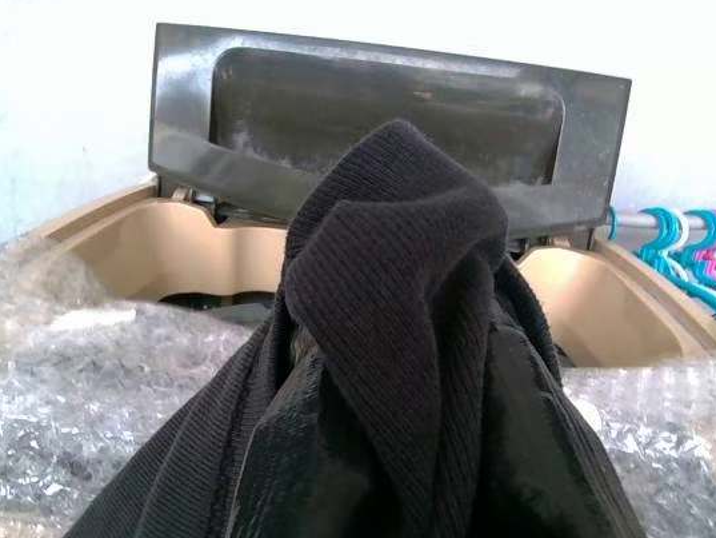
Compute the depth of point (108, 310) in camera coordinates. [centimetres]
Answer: About 26.0 cm.
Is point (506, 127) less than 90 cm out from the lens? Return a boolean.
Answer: True
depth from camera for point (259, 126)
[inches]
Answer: About 20.0 in.
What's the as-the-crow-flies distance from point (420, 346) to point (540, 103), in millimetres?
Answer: About 488 mm.
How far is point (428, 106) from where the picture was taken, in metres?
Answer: About 0.500 m.
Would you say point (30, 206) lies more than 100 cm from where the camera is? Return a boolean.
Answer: False
